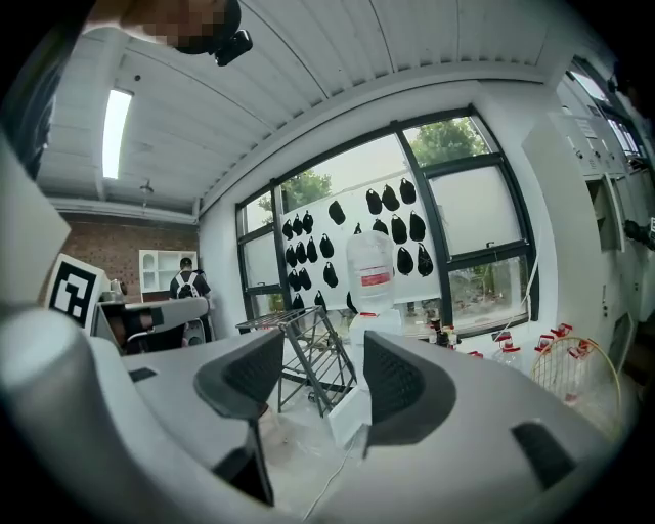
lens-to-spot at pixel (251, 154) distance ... 1.66 m.
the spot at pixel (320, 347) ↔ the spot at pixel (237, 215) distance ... 2.35 m.
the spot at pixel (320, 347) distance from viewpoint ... 1.42 m.
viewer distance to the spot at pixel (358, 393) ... 0.79 m.
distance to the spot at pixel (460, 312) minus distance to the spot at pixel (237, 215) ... -1.28 m.
